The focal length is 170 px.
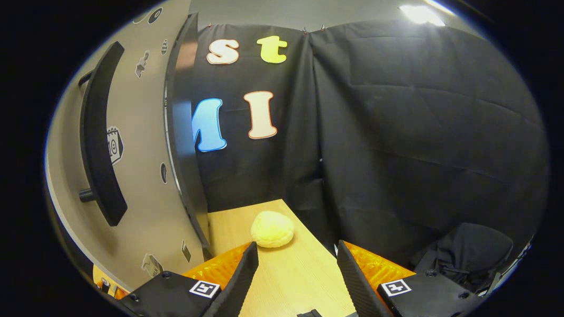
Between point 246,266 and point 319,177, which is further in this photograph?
point 319,177

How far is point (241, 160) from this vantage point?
2.910 ft

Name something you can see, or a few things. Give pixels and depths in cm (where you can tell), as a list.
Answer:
- table [284,292]: 32.6 cm
- long dark handle [99,139]

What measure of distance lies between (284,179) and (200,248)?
2.359 feet

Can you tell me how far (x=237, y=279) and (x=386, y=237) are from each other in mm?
850

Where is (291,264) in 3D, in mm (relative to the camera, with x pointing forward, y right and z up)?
(437, 24, -381)

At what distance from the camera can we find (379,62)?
59.2cm

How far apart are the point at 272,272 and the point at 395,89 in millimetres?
935

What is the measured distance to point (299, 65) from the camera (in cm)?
90.9

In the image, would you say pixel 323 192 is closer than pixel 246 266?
No

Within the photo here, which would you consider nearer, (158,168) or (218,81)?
(158,168)

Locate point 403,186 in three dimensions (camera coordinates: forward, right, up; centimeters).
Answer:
(58.2, 52.1, -12.2)

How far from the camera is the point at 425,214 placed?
49.4 centimetres

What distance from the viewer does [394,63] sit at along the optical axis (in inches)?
21.22

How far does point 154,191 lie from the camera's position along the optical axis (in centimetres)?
21.6

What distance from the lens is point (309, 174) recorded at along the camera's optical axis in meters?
0.972

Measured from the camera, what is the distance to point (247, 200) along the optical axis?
93.7cm

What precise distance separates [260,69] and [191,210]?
878 mm
